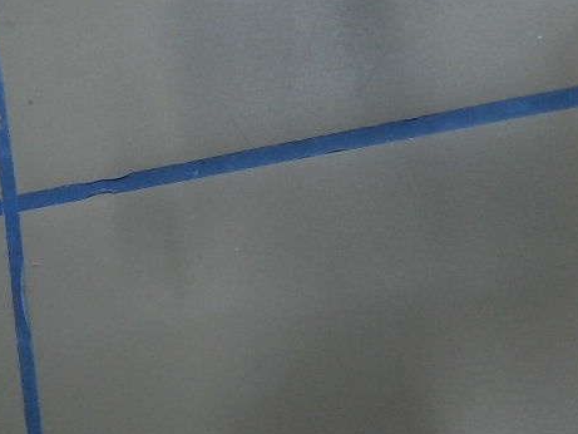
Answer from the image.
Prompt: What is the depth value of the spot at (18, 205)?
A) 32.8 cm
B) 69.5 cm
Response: A) 32.8 cm

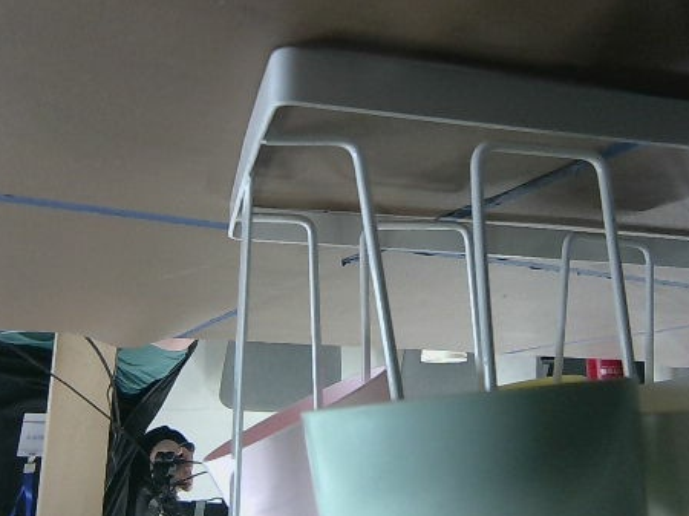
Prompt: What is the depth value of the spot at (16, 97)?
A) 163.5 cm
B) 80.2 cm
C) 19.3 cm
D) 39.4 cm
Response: C) 19.3 cm

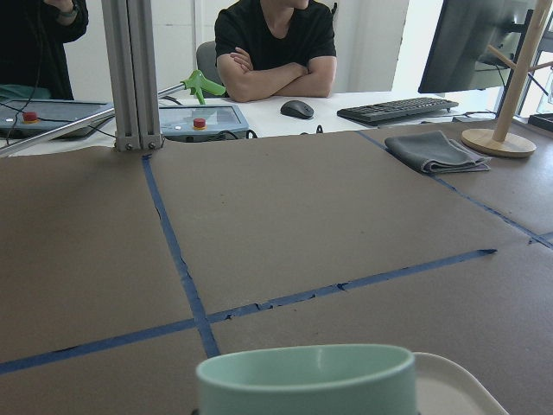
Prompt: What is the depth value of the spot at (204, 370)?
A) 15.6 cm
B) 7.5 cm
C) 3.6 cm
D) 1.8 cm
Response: A) 15.6 cm

